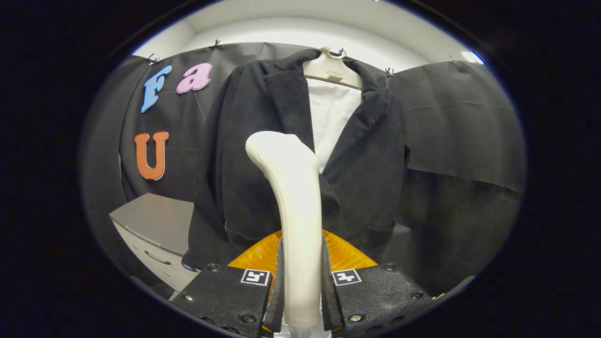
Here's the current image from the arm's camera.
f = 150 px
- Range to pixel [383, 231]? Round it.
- about 25 cm
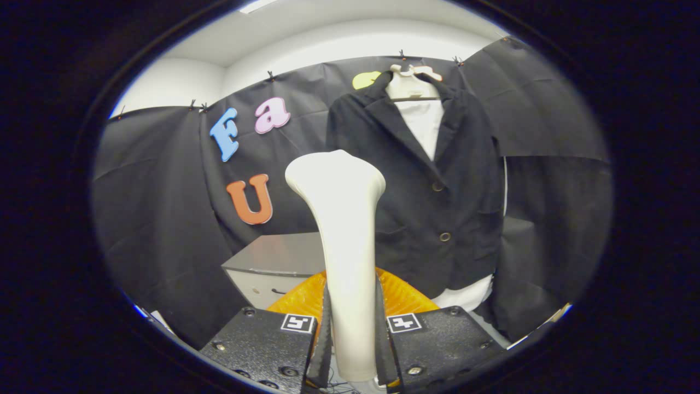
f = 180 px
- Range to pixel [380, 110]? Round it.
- about 33 cm
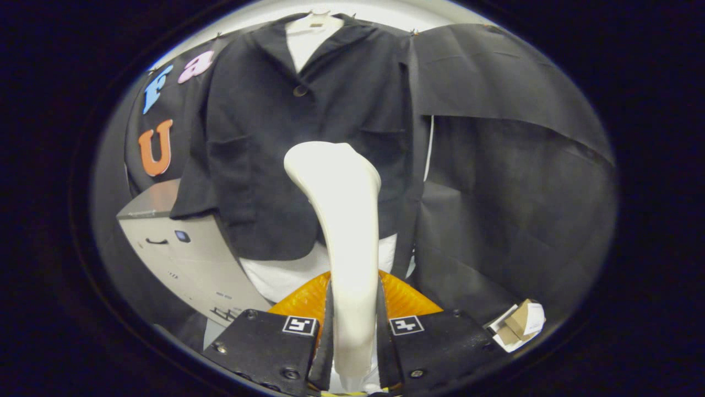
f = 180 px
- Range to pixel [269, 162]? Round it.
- about 22 cm
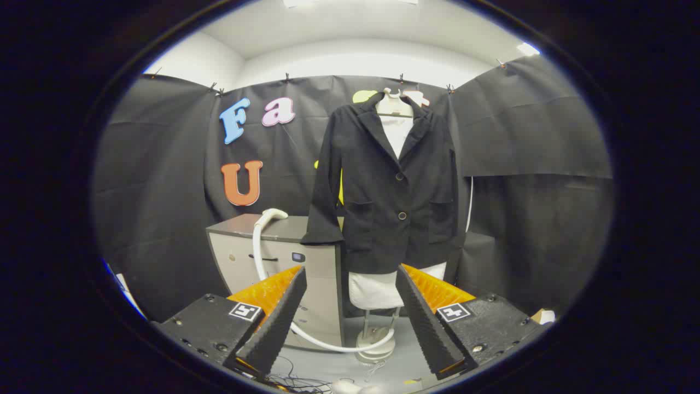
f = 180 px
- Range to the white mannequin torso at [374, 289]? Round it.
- about 48 cm
